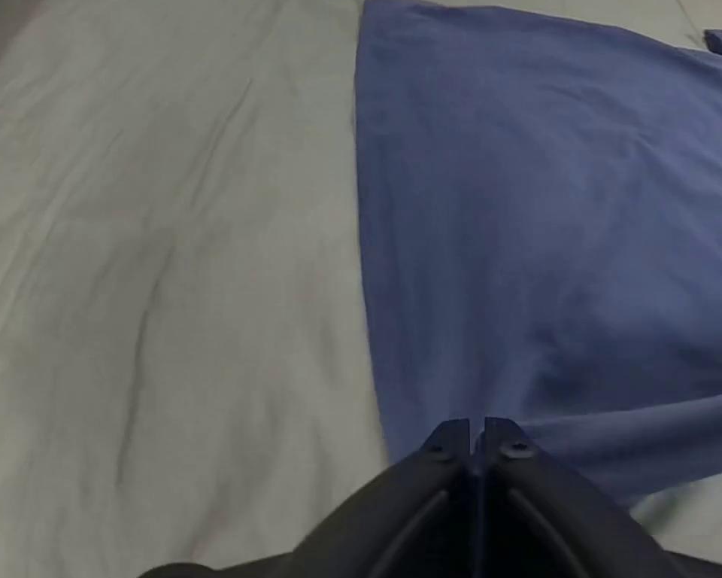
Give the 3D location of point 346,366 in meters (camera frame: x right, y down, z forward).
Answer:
(-0.008, 0.039, 0.214)

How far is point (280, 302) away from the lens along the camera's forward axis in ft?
0.74

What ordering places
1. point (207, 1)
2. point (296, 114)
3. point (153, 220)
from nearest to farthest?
point (153, 220) < point (296, 114) < point (207, 1)

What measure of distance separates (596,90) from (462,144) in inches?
5.79

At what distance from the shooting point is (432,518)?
74mm

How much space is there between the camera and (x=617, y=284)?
22.2 cm

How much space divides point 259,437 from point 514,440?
14.3cm

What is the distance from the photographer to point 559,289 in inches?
8.73

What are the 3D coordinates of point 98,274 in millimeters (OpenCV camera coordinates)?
(-160, -5, 233)

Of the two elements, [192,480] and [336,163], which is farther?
[336,163]

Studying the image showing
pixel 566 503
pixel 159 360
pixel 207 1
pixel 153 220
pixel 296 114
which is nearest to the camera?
pixel 566 503

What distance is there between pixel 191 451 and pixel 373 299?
12.2 cm

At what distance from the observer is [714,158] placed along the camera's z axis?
0.870ft

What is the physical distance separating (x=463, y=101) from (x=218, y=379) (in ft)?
0.79

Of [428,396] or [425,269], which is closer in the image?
[428,396]

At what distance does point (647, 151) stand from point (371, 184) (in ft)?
0.71

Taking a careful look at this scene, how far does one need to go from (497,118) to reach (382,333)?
176mm

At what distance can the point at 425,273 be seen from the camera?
229 mm

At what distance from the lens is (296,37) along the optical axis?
0.32 m

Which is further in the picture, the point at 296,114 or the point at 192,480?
the point at 296,114

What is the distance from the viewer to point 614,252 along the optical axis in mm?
232

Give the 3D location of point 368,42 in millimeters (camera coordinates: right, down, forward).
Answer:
(-3, -199, 312)

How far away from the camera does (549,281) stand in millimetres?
224
